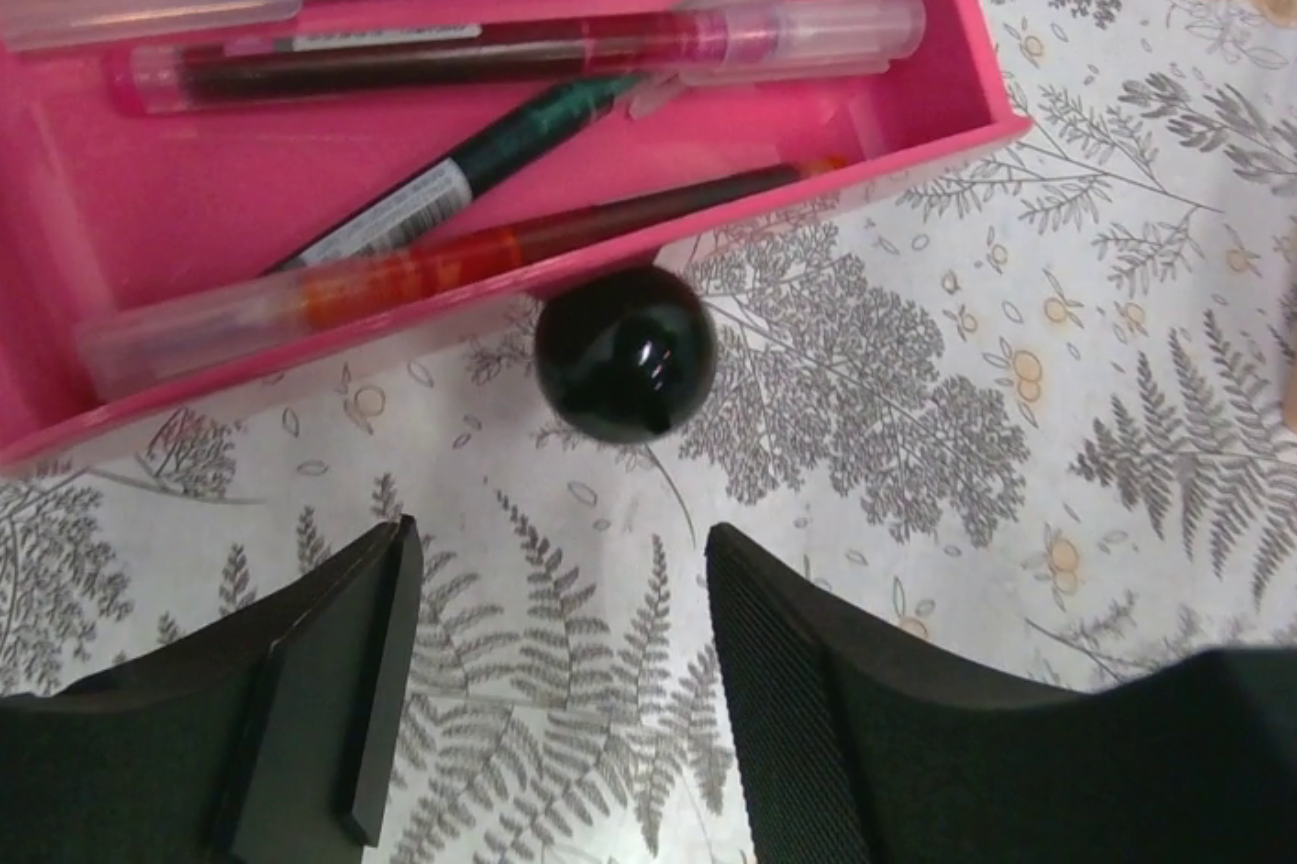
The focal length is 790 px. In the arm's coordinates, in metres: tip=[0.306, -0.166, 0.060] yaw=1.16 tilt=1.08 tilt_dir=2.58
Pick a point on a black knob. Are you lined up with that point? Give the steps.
Black knob: pixel (626, 332)
Where the gripper would land, going straight down: (502, 543)
Error right in the image ≈ 0.002 m
Error up in the image ≈ 0.028 m
Image right, in the arm's axes = (cos(yaw), sin(yaw)) = (cos(1.16), sin(1.16)) = (0.399, 0.917)
Image up, in the arm's axes = (-sin(yaw), cos(yaw)) = (-0.917, 0.399)
Move = error right * image right + error up * image up = 0.002 * (0.399, 0.917) + 0.028 * (-0.917, 0.399) = (-0.025, 0.013) m
New position = tip + move = (0.306, -0.166) + (-0.025, 0.013) = (0.281, -0.153) m
Length of the move = sqrt((-0.025)^2 + 0.013^2) = 0.028 m
Lined up (within 0.02 m)? 0.028 >= 0.02, so no
